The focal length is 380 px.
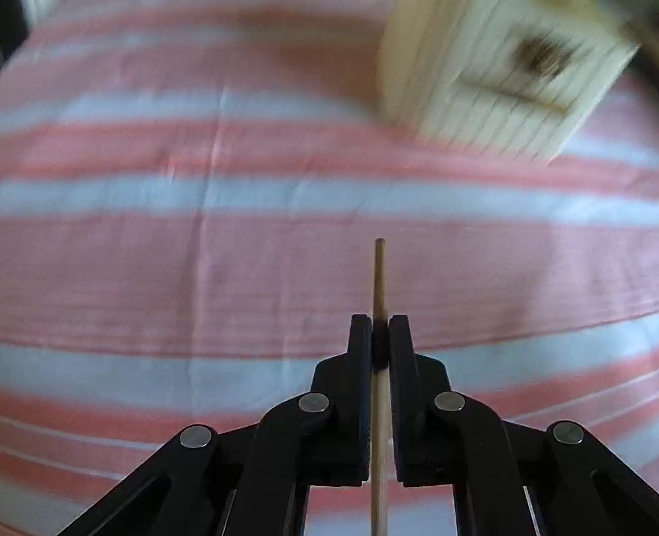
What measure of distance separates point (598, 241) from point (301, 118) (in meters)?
0.246

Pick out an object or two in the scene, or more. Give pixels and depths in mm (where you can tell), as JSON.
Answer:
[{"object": "pink-and-white striped tablecloth", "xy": [163, 204], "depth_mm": 213}, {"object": "wooden chopstick", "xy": [378, 278]}]

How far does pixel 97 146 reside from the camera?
225 mm

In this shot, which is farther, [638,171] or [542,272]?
[638,171]

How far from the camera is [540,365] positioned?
0.194 metres

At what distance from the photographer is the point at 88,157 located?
0.220m

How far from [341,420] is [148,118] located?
0.834ft

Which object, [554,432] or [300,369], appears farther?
[300,369]

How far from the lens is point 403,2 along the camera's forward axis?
0.225 metres

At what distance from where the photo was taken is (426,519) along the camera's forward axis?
0.499ft

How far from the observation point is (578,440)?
2.20 inches

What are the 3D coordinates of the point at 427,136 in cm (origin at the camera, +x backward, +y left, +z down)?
(-25.7, -7.0, -9.4)

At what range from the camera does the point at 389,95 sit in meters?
0.256

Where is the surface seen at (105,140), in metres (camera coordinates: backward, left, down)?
(-0.228, 0.162, -0.084)

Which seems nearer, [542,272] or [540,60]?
[540,60]

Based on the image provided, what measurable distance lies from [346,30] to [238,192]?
0.733ft

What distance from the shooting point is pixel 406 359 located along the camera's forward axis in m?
0.089

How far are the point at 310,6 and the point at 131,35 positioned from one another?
0.194 meters
